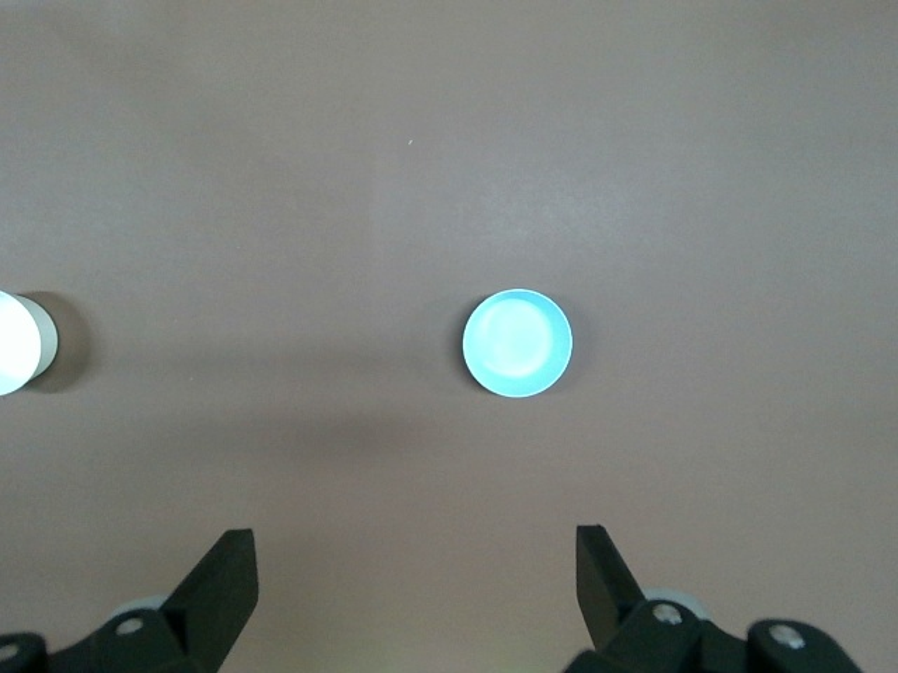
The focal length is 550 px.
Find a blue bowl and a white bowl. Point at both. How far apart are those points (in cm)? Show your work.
Blue bowl: at (518, 344), depth ≈ 63.5 cm
White bowl: at (17, 344), depth ≈ 59.5 cm
Gap in the image plane ≈ 55.9 cm
Depth gap = 63.5 − 59.5 = 4.0 cm
Total distance = √(gap in the image plane² + depth gap²) = √(55.9² + 4.0²) = 56.0 cm
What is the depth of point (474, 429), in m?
0.657
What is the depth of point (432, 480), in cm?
66.5
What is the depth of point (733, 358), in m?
0.649
